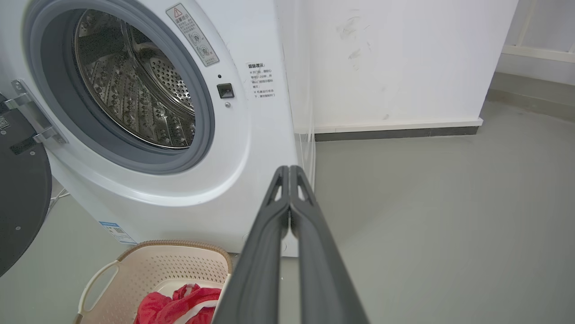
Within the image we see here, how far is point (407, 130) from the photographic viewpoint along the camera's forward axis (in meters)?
0.940

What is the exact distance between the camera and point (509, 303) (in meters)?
0.437

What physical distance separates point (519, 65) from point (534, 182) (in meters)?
0.857

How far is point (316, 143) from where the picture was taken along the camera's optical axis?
1.048 meters

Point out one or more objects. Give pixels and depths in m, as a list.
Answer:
- basket [148, 265]: 0.569 m

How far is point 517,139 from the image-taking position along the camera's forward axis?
32.86 inches

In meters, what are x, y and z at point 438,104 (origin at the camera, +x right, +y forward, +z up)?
(0.594, 0.851, 0.216)

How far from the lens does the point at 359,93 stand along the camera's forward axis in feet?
2.896

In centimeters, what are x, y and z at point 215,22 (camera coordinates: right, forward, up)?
(-8.5, 26.7, 16.7)

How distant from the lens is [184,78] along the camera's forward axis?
0.335 metres

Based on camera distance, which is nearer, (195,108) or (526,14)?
(195,108)

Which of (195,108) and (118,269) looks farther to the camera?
(118,269)

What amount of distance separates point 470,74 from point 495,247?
1.921ft

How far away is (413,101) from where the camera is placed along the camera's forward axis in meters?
0.864

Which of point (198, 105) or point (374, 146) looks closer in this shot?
point (198, 105)

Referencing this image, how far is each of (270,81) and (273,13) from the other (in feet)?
0.259

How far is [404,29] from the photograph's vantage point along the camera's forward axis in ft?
2.366

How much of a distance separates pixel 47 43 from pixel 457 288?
0.940 meters
